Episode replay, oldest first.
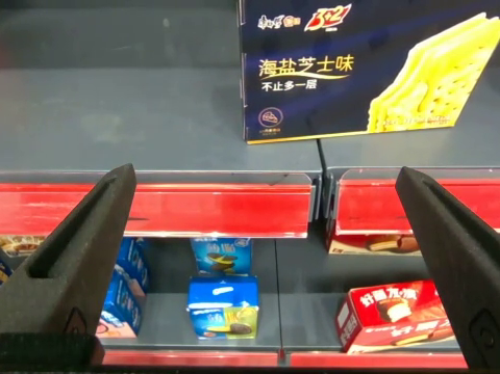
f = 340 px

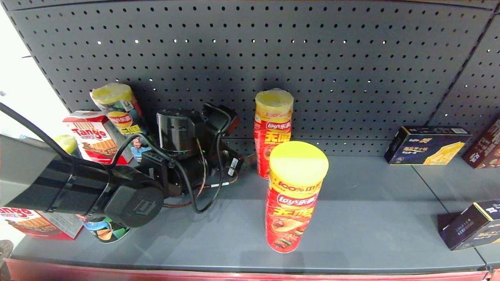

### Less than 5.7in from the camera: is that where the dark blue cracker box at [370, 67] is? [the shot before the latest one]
No

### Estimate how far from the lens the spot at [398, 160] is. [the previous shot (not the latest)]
9.5in

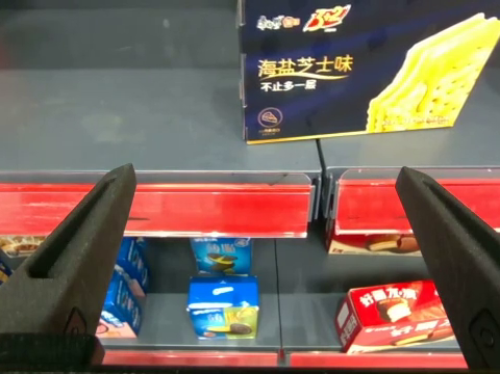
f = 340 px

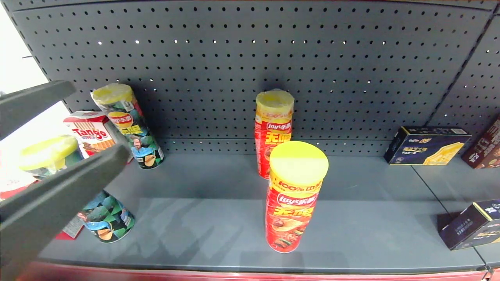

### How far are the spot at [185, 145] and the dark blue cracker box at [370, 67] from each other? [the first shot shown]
5.4in

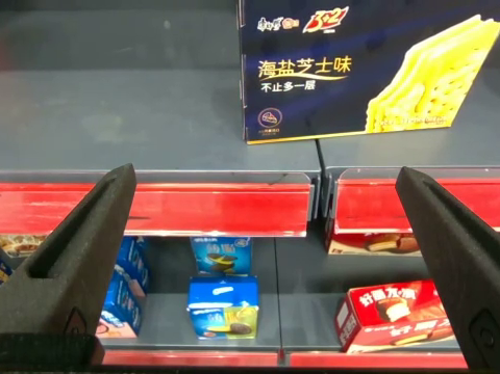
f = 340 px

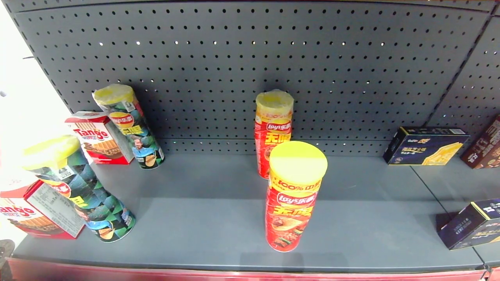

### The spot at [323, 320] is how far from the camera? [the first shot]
22.3in

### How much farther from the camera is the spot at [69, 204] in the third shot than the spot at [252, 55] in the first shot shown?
1.3in

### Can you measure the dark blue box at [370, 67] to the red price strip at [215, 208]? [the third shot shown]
5.4in

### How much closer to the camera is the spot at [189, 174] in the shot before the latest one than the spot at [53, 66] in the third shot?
3.6in

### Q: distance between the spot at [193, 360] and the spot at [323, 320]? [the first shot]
8.6in

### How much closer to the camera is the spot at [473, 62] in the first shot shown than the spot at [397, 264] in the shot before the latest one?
15.9in

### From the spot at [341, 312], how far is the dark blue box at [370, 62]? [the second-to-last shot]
16.5in

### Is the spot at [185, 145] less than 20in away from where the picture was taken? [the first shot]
Yes

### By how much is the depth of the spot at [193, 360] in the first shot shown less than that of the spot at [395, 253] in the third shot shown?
4.0in

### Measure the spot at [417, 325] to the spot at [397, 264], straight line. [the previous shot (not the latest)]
6.6in

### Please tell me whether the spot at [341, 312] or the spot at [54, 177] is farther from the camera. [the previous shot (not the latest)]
The spot at [341, 312]

